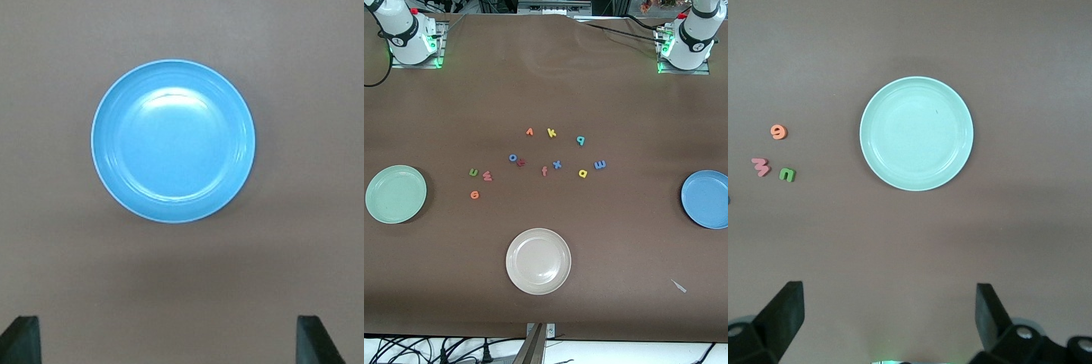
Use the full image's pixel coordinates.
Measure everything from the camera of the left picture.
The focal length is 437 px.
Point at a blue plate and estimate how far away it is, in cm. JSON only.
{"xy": [173, 140], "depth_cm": 54.4}
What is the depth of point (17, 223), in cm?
56.0
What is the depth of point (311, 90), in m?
0.54
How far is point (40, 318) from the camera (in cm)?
57.3
